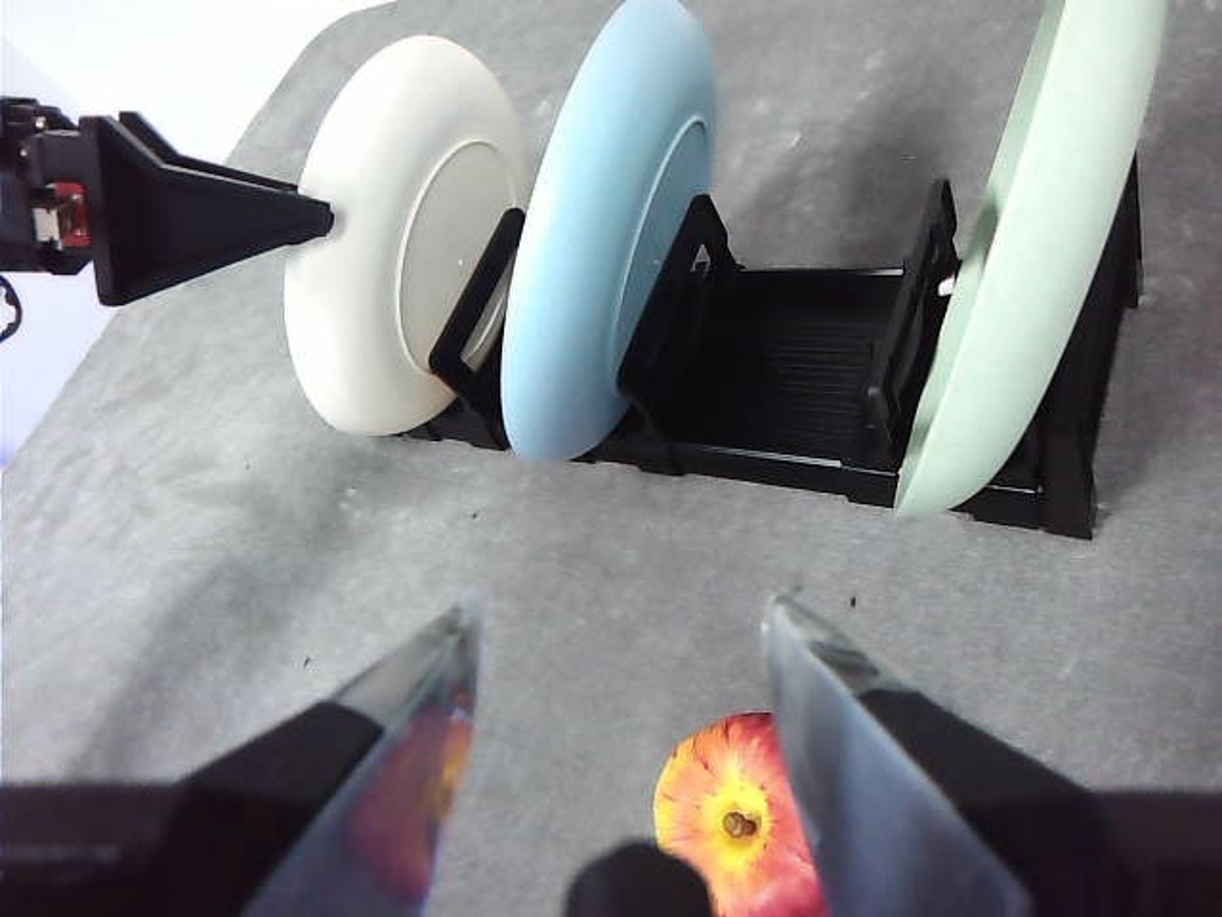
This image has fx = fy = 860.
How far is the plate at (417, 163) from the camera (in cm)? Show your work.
Real size ≈ 18.6 cm
Opposite edges: (330, 423), (459, 46)
Size in the image = √((459 - 330)² + (423 - 46)²) = 398 px
Distance = focal length · real size / size in the image = 860 · 18.6 / 398 = 40.2 cm
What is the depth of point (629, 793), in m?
0.353
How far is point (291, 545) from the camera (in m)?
0.528
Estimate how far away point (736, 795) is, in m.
0.269
